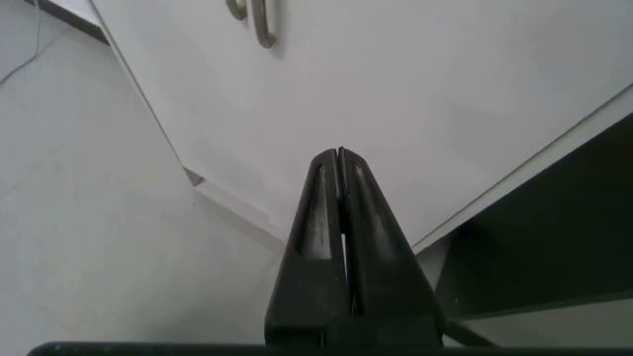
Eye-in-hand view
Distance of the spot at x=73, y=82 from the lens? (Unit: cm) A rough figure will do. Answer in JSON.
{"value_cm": 116}
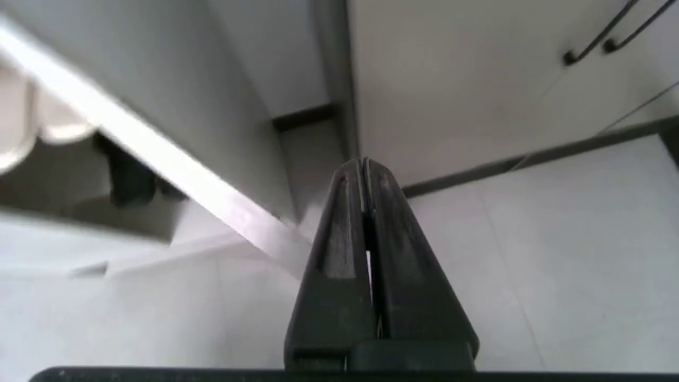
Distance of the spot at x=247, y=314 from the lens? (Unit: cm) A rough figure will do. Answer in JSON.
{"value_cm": 93}
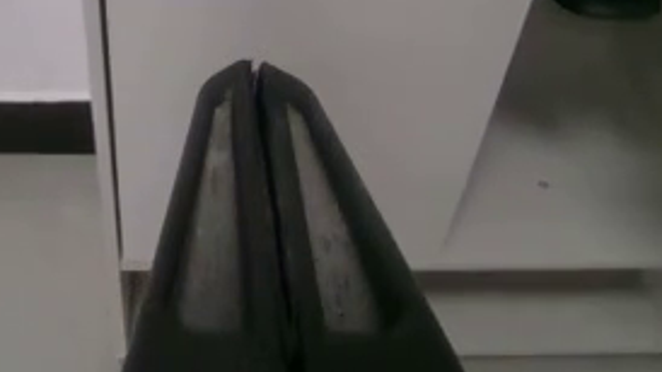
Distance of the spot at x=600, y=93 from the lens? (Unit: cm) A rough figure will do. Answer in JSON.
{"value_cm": 87}
